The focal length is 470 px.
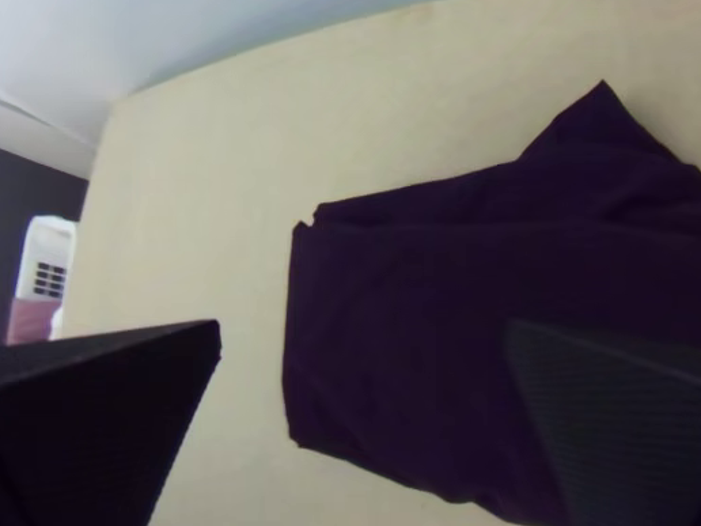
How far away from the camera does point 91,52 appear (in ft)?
1.783

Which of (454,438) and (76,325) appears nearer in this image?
(454,438)

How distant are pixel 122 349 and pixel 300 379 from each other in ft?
0.901

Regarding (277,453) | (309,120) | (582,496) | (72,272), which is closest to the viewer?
(582,496)

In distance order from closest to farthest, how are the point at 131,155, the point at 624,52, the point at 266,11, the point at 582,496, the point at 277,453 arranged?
the point at 582,496 → the point at 624,52 → the point at 277,453 → the point at 266,11 → the point at 131,155

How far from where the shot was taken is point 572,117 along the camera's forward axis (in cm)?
21.7

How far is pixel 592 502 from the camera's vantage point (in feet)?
0.227

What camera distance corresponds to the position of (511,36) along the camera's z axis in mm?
283

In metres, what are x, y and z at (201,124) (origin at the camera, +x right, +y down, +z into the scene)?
(-0.170, -0.154, 0.494)

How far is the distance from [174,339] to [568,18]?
1.005 ft

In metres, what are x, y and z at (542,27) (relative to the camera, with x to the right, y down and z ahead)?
(0.131, -0.157, 0.268)

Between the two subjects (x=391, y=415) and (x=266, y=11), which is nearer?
(x=391, y=415)

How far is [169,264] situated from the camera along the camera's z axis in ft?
1.568

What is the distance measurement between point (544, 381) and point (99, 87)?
796mm

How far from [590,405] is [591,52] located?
0.259 metres

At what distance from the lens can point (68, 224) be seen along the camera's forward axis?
2.462 feet

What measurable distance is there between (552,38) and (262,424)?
1.173 feet

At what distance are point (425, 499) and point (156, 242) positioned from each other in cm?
39.8

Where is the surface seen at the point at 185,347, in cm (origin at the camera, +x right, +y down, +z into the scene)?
(-3.3, 1.7, 8.9)

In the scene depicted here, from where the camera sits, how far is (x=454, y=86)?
304 mm

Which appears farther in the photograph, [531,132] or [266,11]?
[266,11]

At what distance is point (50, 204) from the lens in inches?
56.37

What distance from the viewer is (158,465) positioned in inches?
3.09
